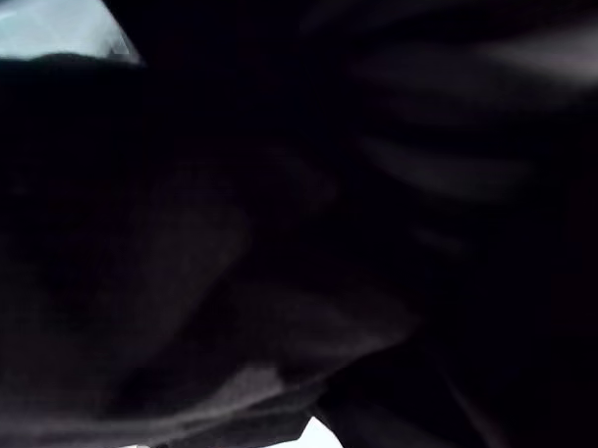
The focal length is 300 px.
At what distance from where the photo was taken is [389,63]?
2.04 inches

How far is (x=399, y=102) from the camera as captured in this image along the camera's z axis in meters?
0.064

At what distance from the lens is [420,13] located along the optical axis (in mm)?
43

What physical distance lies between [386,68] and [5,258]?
0.208 feet

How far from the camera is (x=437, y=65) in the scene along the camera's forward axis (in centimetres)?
5.2

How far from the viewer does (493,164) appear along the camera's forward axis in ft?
0.206

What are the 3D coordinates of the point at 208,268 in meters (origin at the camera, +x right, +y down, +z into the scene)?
(-0.015, 0.008, 0.050)

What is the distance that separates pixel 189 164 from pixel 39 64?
24 millimetres

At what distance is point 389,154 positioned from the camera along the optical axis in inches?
2.78

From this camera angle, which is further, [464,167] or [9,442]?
[464,167]

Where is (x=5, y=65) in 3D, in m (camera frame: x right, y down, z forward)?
(-0.041, -0.022, 0.043)

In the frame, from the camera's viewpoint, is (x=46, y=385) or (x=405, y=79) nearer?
(x=46, y=385)

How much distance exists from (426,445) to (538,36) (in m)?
0.062

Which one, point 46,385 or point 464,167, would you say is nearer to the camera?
point 46,385

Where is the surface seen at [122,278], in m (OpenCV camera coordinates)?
(-0.026, 0.008, 0.044)

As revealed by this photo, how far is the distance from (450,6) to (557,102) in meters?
0.021

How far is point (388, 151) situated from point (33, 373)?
7.3 cm

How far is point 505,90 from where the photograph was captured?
5.4 centimetres

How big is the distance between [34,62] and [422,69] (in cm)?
6.3

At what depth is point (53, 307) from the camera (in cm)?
3.9

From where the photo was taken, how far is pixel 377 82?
6.1 centimetres
